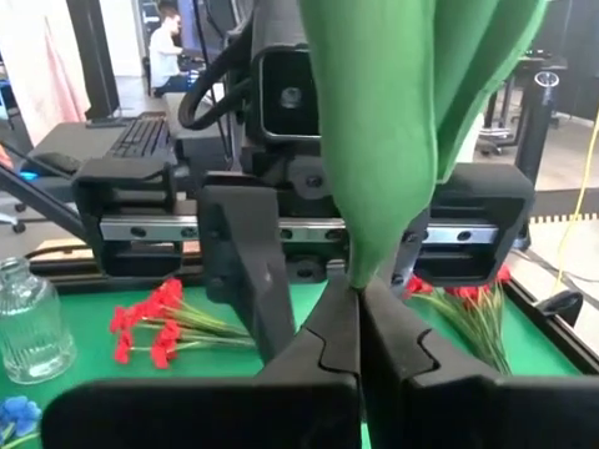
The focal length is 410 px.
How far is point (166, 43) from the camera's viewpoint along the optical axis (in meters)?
3.971

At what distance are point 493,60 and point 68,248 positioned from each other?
72.5 cm

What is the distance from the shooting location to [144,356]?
462 mm

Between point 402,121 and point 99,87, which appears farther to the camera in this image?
point 99,87

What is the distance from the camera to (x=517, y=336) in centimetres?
49.1

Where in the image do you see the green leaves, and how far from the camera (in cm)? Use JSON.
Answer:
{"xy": [368, 251], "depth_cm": 9.2}

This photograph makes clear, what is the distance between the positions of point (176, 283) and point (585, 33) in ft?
17.565

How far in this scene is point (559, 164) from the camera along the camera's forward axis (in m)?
3.833

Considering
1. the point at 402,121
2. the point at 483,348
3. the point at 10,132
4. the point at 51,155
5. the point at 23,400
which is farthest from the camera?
the point at 10,132

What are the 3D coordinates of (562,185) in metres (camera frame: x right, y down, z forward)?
(2.236, -0.335, 3.313)

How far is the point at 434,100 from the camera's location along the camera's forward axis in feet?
0.276

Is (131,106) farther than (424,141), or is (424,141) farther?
(131,106)

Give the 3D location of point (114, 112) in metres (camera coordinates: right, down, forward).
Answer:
(-2.144, -1.296, 4.774)

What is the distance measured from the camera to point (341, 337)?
7.0 centimetres

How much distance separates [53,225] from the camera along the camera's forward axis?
104.77 inches

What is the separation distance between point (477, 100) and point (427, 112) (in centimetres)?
1.4

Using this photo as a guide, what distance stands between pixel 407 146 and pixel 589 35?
18.181 feet

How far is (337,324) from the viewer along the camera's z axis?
0.075 m
